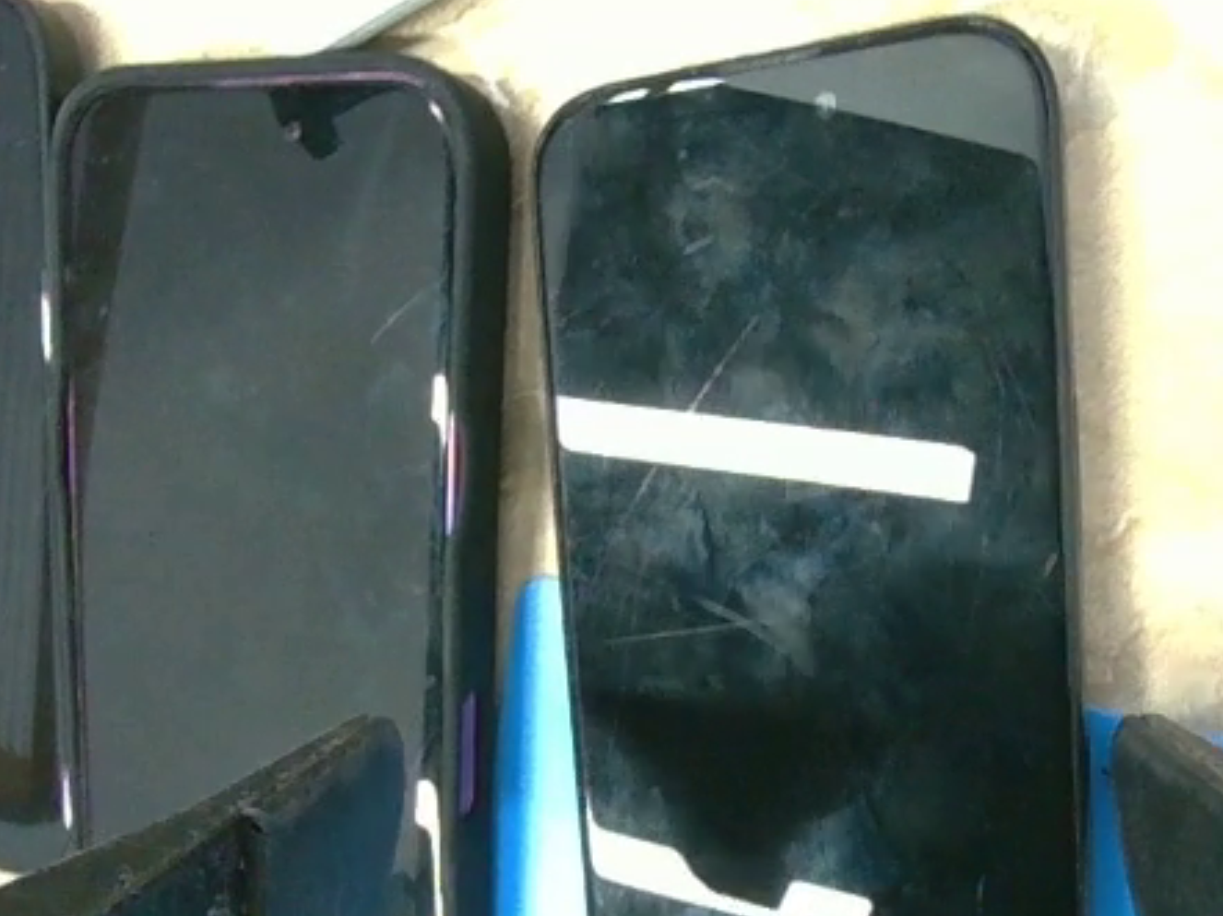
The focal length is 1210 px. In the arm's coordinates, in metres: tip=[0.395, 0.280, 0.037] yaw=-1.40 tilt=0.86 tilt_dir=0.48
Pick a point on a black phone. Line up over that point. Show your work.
Black phone: pixel (801, 197)
Spot straight below the gripper: (785, 724)
Offset right in the image ~ 0.003 m
Offset up in the image ~ 0.068 m
Image right, in the arm's axes = (cos(yaw), sin(yaw)) = (cos(-1.40), sin(-1.40)) = (0.170, -0.985)
Image up, in the arm's axes = (-sin(yaw), cos(yaw)) = (0.985, 0.170)
Move = offset right * image right + offset up * image up = 0.003 * (0.170, -0.985) + 0.068 * (0.985, 0.170) = (0.067, 0.009) m
New position = tip + move = (0.395, 0.280) + (0.067, 0.009) = (0.462, 0.289) m
Length of the move = sqrt(0.067**2 + 0.009**2) = 0.068 m
Lined up before the move (within 0.02 m)? 0.068 >= 0.02, so no
